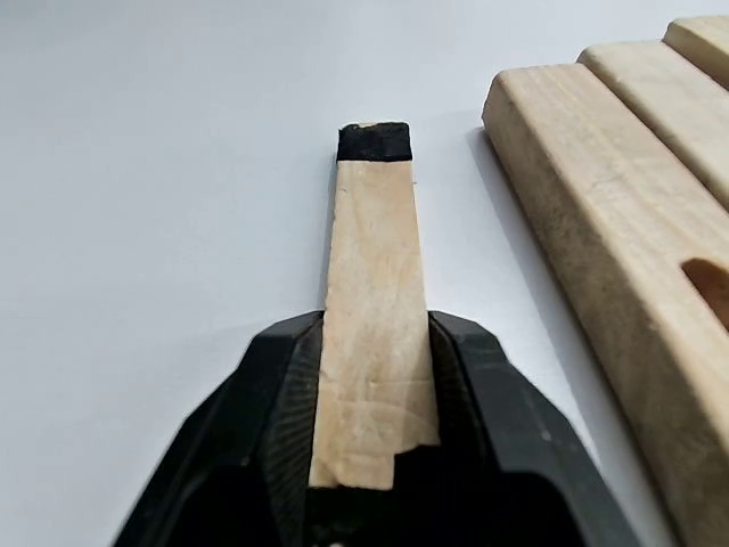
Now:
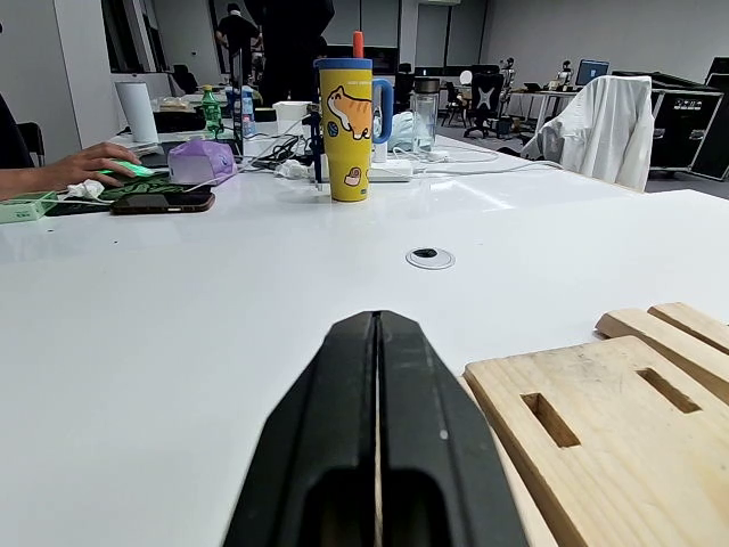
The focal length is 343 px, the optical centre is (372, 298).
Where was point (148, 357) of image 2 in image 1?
[190, 65]
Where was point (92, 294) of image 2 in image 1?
[116, 20]
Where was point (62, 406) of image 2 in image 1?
[97, 108]
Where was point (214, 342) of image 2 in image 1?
[270, 50]
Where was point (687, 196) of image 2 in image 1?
out of view
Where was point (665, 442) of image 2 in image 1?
out of view
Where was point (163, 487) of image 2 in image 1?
[232, 174]
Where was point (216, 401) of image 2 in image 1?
[285, 101]
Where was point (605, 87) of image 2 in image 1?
out of view
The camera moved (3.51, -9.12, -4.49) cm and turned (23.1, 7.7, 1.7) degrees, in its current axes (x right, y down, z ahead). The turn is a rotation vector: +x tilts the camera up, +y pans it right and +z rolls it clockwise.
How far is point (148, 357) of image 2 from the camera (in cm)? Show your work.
Same point in image 1: (190, 65)
Lens distortion: small
Corrected for the turn = (190, 65) rotated by (-23.1, -7.7, -1.7) degrees = (158, 226)
Disparity in y = 226 - 357 = -131 px
Pixels from centre = 226 - 298 = -72 px
Depth = (focal length × move down - pixels from centre × move ahead) / disparity = (343 × (-9.12) - (-72) × (-4.49)) / (-131) = (-3128.16 - 323.28) / (-131) = -3451.44 / (-131) = 26.3 cm
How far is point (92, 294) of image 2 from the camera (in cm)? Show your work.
Same point in image 1: (116, 20)
Lens distortion: small
Corrected for the turn = (116, 20) rotated by (-23.1, -7.7, -1.7) degrees = (95, 191)
Disparity in y = 191 - 294 = -103 px
Pixels from centre = 191 - 298 = -107 px
Depth = (focal length × move down - pixels from centre × move ahead) / disparity = (343 × (-9.12) - (-107) × (-4.49)) / (-103) = (-3128.16 - 480.43) / (-103) = -3608.59 / (-103) = 35.0 cm
